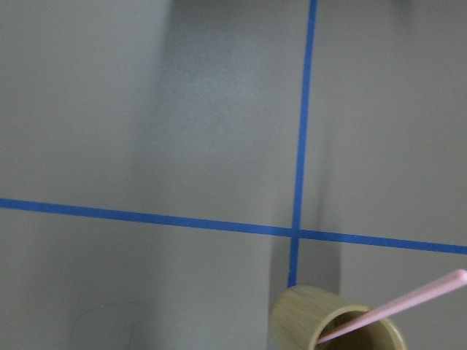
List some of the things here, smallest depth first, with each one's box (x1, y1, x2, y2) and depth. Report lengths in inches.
1. pink stick: [317, 270, 467, 344]; 7.8 in
2. beige cup: [269, 285, 407, 350]; 11.5 in

